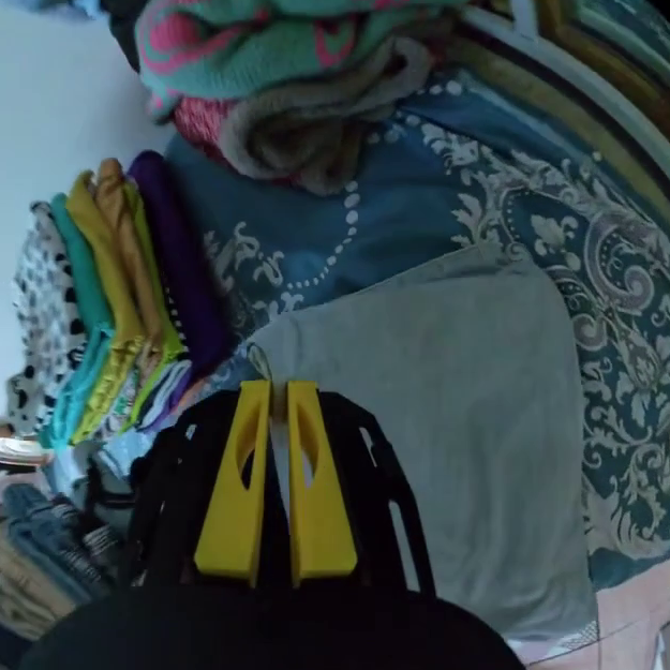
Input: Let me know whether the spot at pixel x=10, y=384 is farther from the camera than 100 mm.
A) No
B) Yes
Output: B
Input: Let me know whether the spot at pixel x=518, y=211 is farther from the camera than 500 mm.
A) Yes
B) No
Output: B
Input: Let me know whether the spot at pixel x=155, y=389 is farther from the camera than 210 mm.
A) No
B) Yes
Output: B
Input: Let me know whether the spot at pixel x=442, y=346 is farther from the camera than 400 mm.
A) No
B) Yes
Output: A
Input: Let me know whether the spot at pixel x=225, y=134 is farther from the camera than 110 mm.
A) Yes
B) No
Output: A
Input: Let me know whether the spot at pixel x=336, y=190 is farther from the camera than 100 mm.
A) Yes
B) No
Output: A
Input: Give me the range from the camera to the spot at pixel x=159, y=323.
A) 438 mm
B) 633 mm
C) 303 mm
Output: C
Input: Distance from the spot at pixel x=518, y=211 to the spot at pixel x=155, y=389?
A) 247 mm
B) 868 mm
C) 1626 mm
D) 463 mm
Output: D
